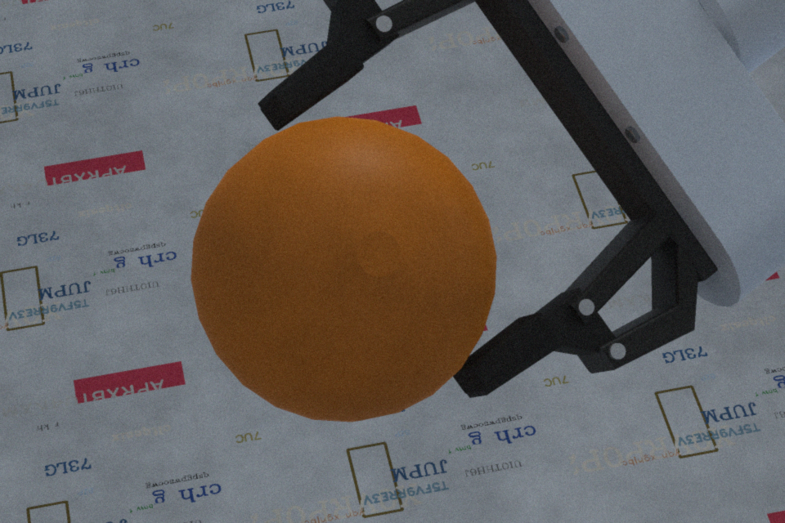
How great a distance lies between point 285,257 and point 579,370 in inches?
45.86

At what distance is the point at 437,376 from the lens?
0.546 meters

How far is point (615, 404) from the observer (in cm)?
165.0

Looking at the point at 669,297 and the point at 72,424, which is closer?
the point at 669,297

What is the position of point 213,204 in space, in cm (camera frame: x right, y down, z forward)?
(-4.7, -1.5, 54.8)

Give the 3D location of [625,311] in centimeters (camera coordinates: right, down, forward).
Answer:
(19.2, 4.1, 171.4)

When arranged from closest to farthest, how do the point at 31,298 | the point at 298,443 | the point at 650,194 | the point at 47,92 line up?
the point at 650,194 → the point at 298,443 → the point at 31,298 → the point at 47,92

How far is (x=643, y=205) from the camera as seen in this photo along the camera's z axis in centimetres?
58.6

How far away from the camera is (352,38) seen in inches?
22.32

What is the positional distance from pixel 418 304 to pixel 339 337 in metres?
0.022

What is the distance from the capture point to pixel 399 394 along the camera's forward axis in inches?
21.38

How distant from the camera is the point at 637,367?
5.493 ft

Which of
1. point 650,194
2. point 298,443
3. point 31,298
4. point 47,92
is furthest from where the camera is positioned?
point 47,92

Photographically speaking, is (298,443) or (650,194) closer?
(650,194)

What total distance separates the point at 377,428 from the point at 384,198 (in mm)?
1119

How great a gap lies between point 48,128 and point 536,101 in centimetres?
44.2

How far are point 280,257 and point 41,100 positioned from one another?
4.645 ft

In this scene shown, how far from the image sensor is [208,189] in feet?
5.975

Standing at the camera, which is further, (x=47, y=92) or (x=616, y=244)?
(x=47, y=92)

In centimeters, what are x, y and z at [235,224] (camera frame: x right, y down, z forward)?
(-4.0, -1.0, 53.5)

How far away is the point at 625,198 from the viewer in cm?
59.4

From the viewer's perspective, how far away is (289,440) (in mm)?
1634

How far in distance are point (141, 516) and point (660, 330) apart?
1059 mm
